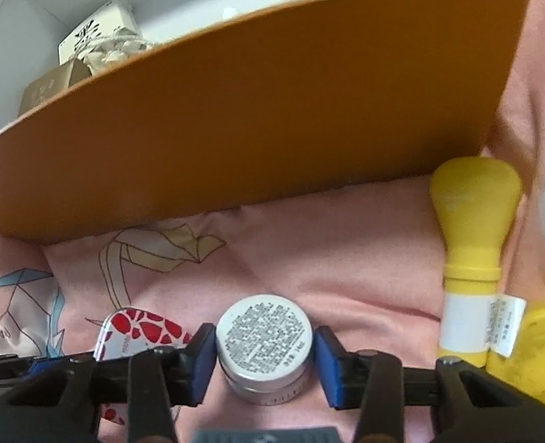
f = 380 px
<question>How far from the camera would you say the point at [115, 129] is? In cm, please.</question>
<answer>12.2 centimeters or so.</answer>
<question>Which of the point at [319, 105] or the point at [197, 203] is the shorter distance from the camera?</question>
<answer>The point at [319, 105], by the look of it.</answer>
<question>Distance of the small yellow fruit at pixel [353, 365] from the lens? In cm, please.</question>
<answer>This image doesn't seem to have a small yellow fruit in it.</answer>
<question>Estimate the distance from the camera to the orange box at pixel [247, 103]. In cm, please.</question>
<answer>The orange box at pixel [247, 103] sits about 11.7 centimeters away.</answer>
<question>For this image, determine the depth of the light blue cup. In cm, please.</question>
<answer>No light blue cup in view, so I can't say.</answer>
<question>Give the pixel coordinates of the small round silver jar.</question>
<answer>[265, 338]</answer>
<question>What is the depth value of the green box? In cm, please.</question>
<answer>I can't find the green box in this picture.</answer>
